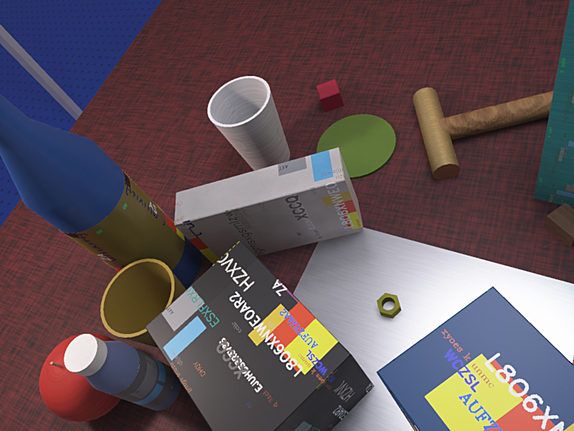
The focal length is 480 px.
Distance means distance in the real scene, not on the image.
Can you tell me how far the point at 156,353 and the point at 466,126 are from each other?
1.311 feet

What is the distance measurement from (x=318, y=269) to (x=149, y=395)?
7.77 inches

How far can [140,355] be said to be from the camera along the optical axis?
1.392ft

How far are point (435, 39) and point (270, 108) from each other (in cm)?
25.5

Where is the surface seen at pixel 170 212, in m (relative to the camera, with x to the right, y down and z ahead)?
(-0.145, -0.004, 0.599)

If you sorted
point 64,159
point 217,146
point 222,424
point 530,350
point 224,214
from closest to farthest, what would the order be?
1. point 530,350
2. point 222,424
3. point 64,159
4. point 224,214
5. point 217,146

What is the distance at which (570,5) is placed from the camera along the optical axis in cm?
28.8

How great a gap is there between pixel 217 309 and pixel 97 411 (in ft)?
0.548

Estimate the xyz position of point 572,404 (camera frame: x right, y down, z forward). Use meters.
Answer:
(0.110, 0.073, 0.185)

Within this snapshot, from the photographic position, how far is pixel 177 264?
0.503 metres

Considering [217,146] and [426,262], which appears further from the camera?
[217,146]

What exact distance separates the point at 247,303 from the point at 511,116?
32.9cm

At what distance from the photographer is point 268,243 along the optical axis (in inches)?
19.83

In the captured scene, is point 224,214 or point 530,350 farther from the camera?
point 224,214

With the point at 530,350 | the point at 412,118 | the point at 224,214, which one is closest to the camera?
the point at 530,350

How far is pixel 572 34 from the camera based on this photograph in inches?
11.89

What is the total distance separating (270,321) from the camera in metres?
0.370

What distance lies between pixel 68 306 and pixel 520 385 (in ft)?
1.704

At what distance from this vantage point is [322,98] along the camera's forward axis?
0.584 m

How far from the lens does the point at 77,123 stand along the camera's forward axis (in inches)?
30.03

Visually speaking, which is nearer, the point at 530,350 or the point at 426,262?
the point at 530,350

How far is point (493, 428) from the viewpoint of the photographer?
18.9 cm

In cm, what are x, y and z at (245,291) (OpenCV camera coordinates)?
(-3.4, 6.2, 39.1)
